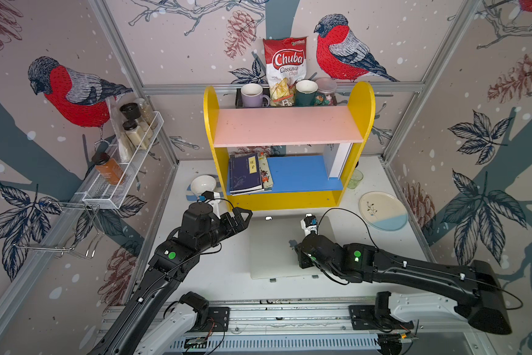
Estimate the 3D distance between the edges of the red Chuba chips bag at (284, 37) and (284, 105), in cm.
23.3
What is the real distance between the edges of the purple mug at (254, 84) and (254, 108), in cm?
9.2
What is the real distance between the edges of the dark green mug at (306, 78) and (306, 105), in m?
0.107
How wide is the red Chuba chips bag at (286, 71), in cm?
17.3
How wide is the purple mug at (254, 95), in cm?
10.1
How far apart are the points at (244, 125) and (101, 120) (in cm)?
48.6
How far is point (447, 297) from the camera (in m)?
0.452
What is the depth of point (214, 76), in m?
0.926
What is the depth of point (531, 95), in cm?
57.7
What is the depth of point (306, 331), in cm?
72.9
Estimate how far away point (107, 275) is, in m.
0.769
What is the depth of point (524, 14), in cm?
59.2
